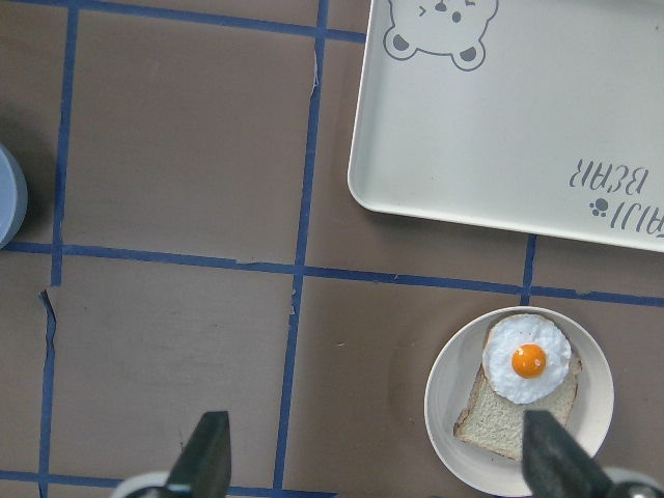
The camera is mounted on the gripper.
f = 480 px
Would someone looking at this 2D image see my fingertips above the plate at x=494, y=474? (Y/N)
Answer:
Y
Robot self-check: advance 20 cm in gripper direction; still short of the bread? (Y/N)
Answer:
Y
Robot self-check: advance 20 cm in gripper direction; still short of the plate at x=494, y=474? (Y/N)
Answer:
Y
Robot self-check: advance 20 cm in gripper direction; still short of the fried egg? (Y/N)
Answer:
Y
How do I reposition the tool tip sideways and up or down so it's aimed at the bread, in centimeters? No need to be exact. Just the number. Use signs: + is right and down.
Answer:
[15, 16]
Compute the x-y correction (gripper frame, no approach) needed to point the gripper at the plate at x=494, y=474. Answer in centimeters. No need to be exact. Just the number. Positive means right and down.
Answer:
[15, 22]
